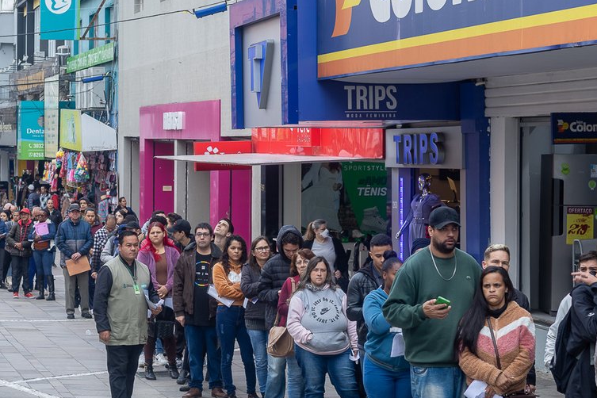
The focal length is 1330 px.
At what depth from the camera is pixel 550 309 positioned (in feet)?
49.8

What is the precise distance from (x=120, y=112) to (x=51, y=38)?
5.79 meters

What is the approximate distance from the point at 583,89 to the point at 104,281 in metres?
5.10

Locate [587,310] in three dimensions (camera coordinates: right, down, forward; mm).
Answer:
(1575, 607, 7425)

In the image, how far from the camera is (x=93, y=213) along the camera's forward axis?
2329cm

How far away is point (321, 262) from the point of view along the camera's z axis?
1097 cm

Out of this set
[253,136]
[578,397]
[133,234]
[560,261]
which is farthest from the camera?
[253,136]

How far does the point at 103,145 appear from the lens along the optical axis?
36115 mm

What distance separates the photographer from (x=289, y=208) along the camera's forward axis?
23.6 m

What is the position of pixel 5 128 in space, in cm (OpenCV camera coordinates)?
(-1174, -281, 5256)

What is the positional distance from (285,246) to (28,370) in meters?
4.57

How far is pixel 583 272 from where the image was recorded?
7959 millimetres

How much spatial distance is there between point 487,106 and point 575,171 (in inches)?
58.3

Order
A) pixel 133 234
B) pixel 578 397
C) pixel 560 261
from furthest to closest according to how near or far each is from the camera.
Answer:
pixel 560 261 → pixel 133 234 → pixel 578 397

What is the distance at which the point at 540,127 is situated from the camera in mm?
15005

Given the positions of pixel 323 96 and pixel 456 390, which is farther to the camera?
pixel 323 96

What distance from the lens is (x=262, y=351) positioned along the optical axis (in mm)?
12668

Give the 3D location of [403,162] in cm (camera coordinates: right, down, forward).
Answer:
(136, -48, 1725)

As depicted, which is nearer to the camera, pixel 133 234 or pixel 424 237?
pixel 133 234

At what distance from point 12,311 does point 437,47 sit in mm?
11300

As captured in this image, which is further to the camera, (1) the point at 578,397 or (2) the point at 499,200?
(2) the point at 499,200

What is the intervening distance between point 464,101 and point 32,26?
1440 inches

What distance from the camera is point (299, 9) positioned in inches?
620
